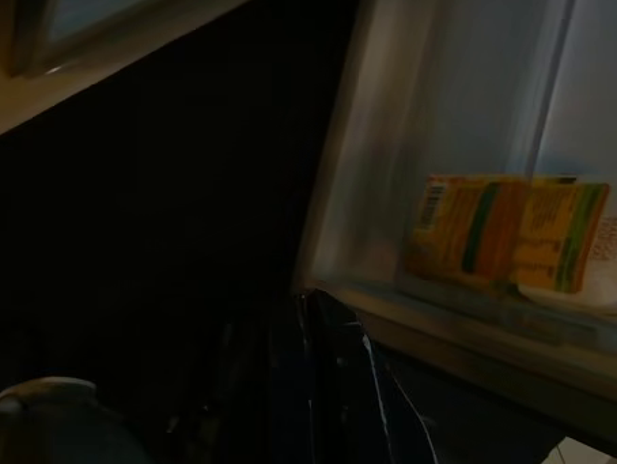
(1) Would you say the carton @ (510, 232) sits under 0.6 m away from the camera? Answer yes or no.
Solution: yes
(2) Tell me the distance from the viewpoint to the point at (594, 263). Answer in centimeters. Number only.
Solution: 26.2
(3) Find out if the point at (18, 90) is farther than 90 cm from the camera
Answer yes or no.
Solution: no
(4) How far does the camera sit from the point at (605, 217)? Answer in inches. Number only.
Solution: 10.4
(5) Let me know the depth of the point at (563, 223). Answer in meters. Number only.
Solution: 0.280
